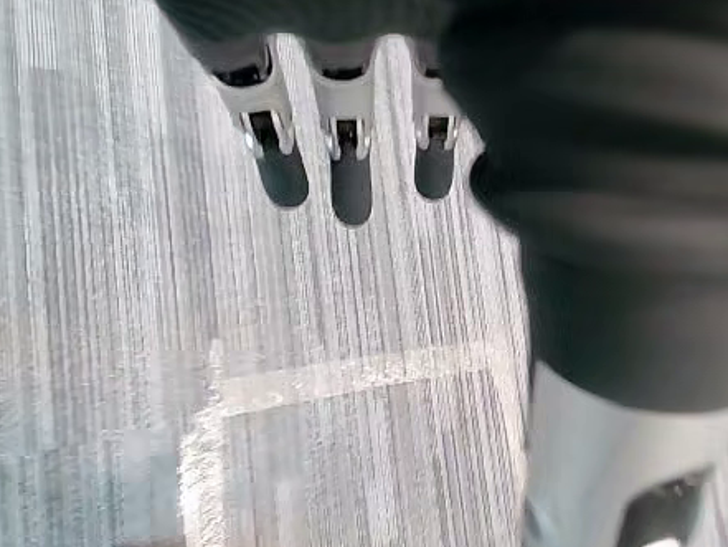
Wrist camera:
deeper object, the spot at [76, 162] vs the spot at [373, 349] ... spot at [373, 349]
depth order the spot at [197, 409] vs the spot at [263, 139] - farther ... spot at [197, 409]
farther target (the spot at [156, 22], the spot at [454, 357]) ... spot at [454, 357]
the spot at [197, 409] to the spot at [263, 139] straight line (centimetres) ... 44
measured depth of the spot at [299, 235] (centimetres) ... 60
